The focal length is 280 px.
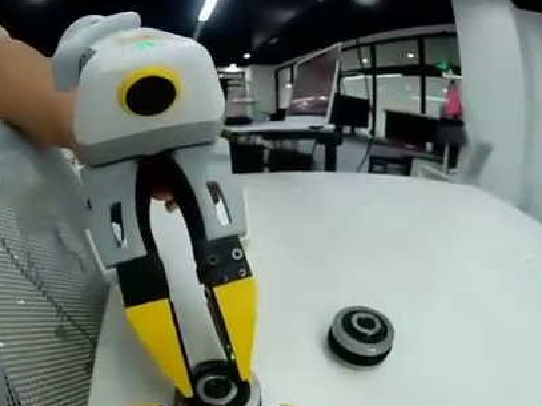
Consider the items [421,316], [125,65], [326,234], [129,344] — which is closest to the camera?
[125,65]

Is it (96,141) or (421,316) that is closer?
(96,141)

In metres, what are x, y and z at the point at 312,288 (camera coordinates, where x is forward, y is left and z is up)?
(0.223, -0.035, -0.069)

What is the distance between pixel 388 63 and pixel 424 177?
87.58 inches

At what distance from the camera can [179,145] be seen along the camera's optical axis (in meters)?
0.14

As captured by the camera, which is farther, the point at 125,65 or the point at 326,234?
the point at 326,234

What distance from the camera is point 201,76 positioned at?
118 mm

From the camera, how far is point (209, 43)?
12.378 ft

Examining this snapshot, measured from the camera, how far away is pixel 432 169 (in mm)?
1666

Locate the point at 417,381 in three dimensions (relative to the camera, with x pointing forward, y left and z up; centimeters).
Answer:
(13.3, -9.8, -10.1)

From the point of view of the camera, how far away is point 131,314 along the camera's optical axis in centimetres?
10.3

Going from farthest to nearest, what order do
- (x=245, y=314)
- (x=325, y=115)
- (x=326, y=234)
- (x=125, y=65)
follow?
1. (x=325, y=115)
2. (x=326, y=234)
3. (x=245, y=314)
4. (x=125, y=65)

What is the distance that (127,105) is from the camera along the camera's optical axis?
10.7 centimetres

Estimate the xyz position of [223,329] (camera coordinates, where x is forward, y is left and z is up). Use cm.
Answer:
(11.6, 2.1, -5.7)

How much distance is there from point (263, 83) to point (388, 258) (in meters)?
4.84

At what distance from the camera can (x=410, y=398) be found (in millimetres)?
121

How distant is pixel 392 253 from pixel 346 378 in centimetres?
19.1

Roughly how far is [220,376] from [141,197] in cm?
10.0

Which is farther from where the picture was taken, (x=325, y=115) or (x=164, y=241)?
(x=325, y=115)

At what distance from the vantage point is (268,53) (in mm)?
4283

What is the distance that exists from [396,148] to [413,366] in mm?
2006

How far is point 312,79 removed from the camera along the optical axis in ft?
2.57

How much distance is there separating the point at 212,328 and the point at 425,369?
149 mm
